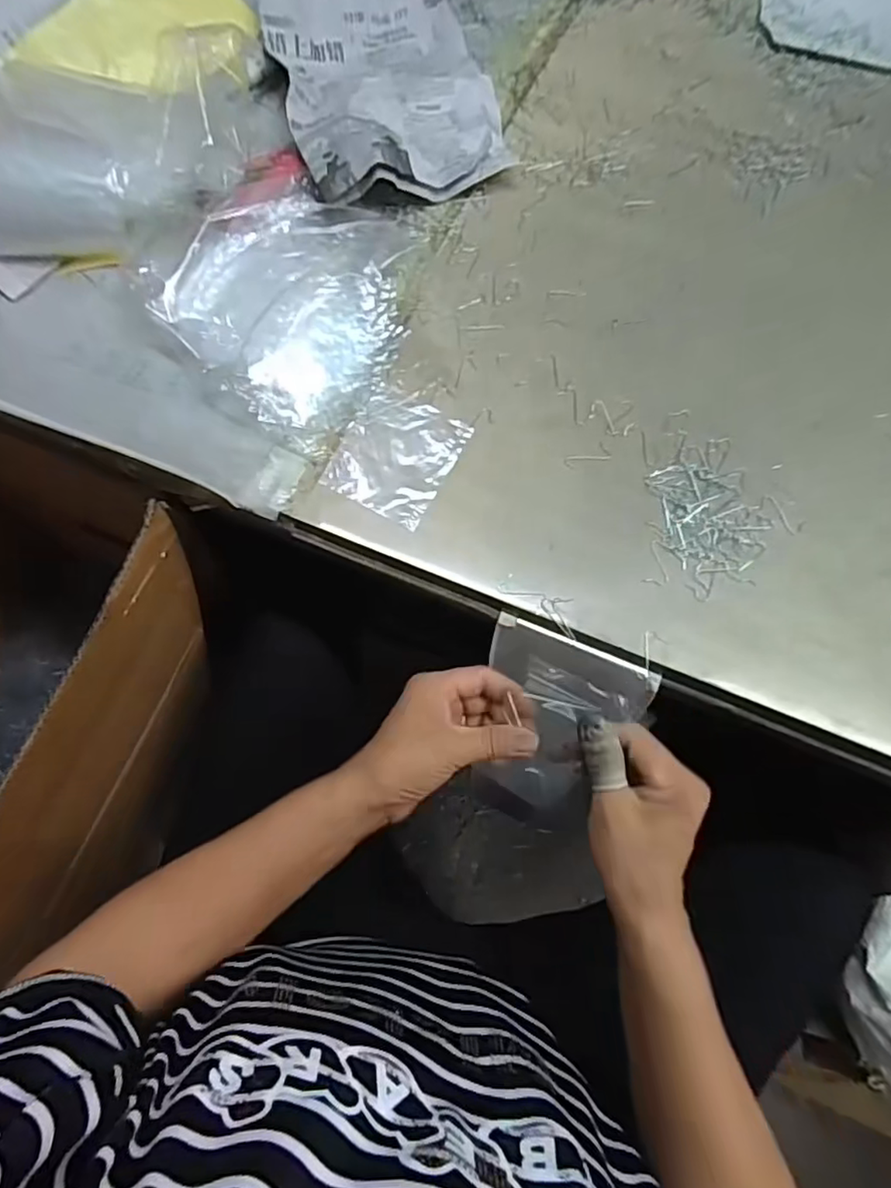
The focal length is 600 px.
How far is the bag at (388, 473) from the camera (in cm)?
45.8
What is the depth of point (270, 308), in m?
0.485
